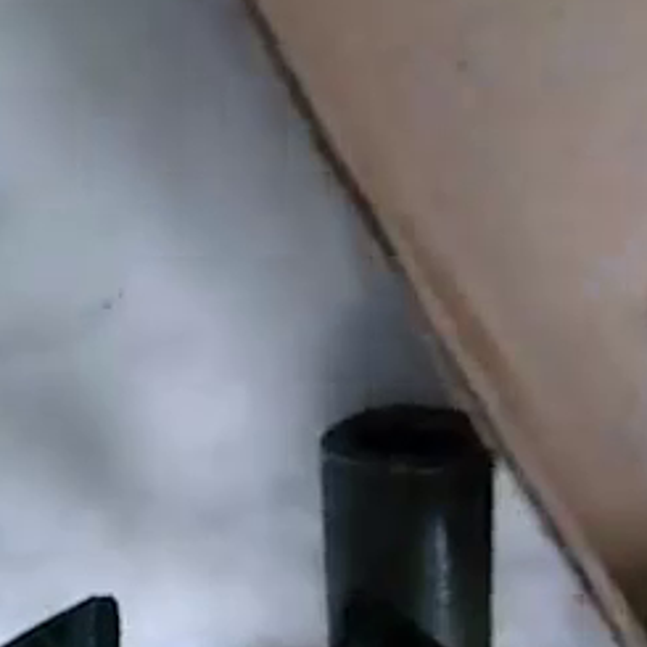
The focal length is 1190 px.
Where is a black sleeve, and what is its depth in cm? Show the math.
Position in the image: (408, 524)
Edges: (326, 541), (492, 541)
Span in pixels = 492 − 326 = 166 px
Real span ≈ 1.7 cm
Distance = focal length × real span ÷ span in pixels = 1190 × 1.7 ÷ 166 = 12.2 cm
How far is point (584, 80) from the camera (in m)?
0.120
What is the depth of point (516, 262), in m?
0.126
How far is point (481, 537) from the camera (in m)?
0.124
